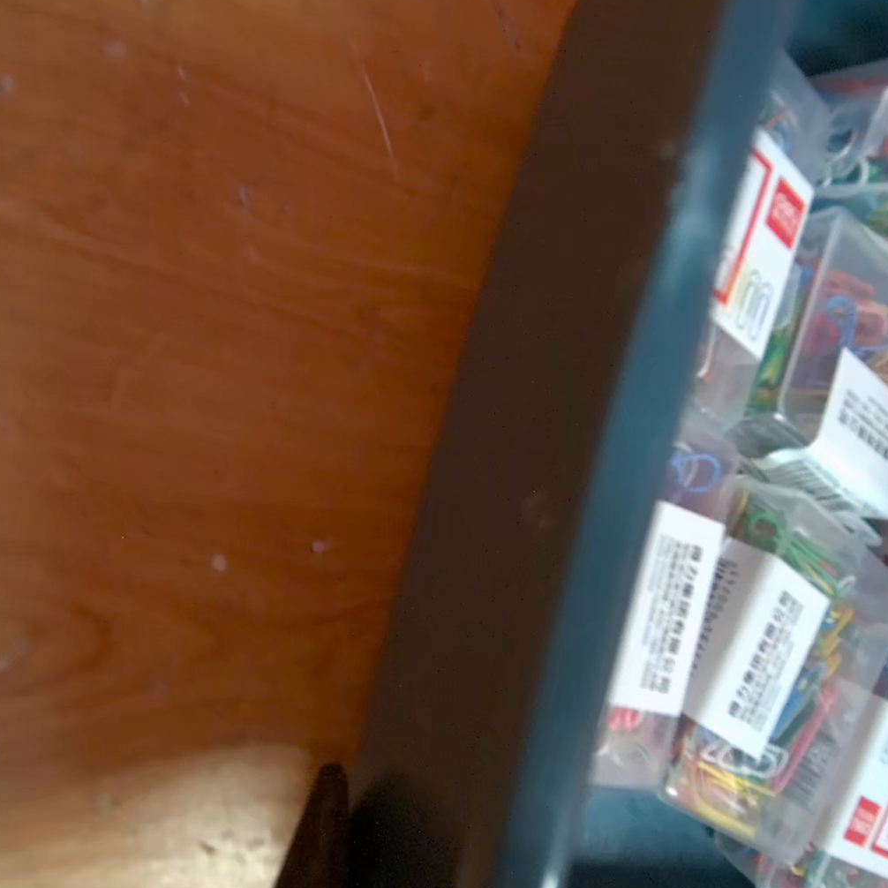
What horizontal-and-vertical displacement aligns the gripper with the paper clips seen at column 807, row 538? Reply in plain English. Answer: Approximately 3.4 inches right and 0.6 inches up.
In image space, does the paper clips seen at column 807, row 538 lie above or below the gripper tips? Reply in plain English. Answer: In the frame, the paper clips seen at column 807, row 538 is above the gripper tips.
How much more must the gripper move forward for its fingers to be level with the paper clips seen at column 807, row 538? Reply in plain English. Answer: Roughly 1.8 inches ahead of the tips.
